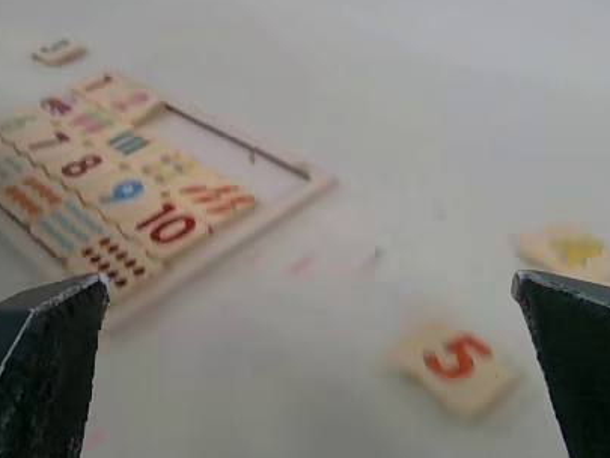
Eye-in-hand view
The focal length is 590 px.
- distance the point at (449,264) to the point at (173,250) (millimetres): 111
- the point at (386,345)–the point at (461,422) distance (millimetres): 36
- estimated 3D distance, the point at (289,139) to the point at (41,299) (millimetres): 240
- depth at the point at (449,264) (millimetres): 234
